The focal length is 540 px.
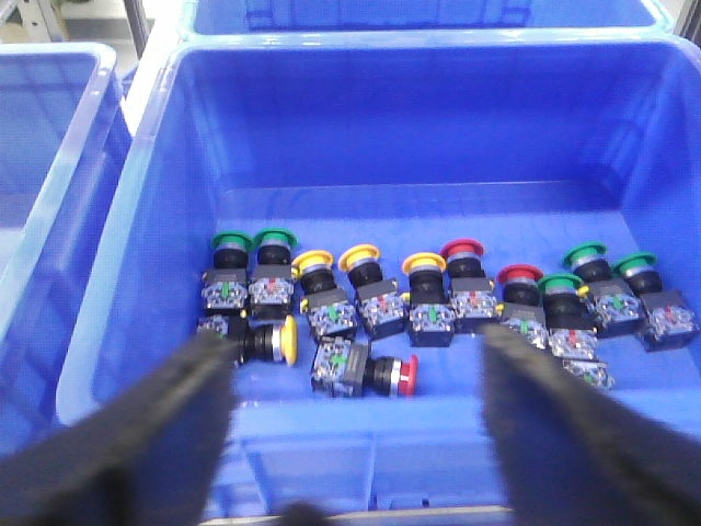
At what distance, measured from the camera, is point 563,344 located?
16.25 inches

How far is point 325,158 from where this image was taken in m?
0.521

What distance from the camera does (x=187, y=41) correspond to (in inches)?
17.22

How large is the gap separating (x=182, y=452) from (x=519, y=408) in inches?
2.31

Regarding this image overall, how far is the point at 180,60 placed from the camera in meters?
0.419

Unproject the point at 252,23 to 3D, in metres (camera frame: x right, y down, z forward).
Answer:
(-0.125, -0.274, 0.687)

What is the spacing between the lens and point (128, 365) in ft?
0.969

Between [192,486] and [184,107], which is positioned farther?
[184,107]

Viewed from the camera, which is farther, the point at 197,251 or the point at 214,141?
the point at 214,141

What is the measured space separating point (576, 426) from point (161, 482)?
6.4cm

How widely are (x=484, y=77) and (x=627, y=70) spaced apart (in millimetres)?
121

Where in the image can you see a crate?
(165, 166)

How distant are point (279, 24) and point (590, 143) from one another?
0.416 metres

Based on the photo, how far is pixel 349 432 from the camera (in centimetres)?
24.0

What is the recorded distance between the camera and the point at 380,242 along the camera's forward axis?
508 mm

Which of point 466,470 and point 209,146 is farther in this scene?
point 209,146

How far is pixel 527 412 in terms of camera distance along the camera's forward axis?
94 mm

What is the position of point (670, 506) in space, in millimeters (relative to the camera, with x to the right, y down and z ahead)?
(37, 31, 63)
